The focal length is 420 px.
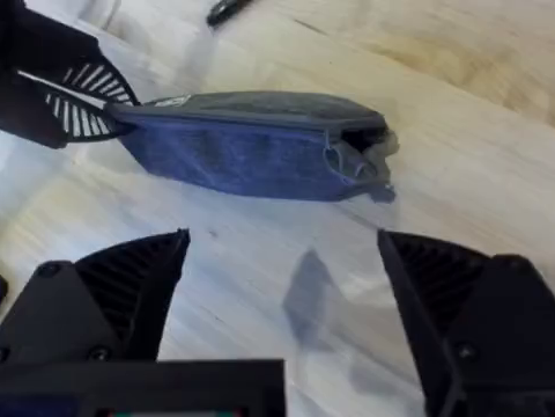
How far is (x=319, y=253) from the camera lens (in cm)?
36.3

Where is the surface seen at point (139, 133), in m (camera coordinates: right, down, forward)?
(-0.110, -0.059, 0.335)

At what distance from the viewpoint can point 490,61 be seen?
1.109 ft

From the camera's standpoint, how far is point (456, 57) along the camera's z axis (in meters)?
0.346

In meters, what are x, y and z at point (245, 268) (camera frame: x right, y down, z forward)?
(-0.029, 0.054, 0.381)

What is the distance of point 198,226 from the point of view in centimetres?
40.0

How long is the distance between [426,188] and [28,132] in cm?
30.4

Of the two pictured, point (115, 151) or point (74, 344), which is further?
point (115, 151)

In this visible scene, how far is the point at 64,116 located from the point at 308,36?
0.721ft

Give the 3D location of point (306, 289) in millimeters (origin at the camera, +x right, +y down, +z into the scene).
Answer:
(25, 69, 363)

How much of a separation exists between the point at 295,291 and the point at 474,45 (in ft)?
0.827

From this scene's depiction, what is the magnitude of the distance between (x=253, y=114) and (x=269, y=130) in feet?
0.055

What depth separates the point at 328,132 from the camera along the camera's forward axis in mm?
280

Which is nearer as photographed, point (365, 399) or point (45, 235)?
point (365, 399)

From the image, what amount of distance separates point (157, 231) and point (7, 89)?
0.175m

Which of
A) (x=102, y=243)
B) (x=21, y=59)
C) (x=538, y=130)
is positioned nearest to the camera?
(x=21, y=59)

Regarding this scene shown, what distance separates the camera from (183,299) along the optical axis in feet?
1.301

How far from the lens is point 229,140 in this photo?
1.007 feet

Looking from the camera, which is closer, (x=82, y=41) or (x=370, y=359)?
(x=82, y=41)

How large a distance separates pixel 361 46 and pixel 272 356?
28.1 centimetres

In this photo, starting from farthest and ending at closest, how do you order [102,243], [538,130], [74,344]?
[102,243], [538,130], [74,344]

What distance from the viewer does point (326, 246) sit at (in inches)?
14.24

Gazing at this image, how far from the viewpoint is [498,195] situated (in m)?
0.326
